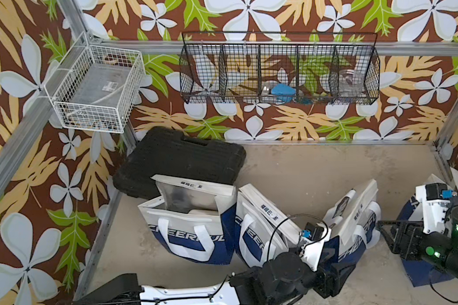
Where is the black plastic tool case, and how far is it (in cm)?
(161, 152), 112.2 cm
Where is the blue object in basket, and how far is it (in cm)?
(282, 92), 96.1 cm
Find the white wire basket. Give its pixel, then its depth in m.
(95, 87), 0.864 m
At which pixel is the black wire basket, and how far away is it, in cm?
(241, 68), 99.6 cm
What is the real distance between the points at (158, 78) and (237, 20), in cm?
33.0
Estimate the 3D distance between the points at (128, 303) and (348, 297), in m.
0.595
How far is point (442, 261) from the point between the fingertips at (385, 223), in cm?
14.6
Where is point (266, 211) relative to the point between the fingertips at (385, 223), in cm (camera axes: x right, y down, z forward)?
-25.2, -2.1, 4.1
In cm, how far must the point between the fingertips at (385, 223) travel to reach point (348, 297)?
30.1
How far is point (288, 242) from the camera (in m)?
0.673
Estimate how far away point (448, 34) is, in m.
0.938
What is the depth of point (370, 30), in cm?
92.6
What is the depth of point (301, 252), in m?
0.656
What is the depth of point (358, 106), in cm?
115.5
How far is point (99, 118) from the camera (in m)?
0.795
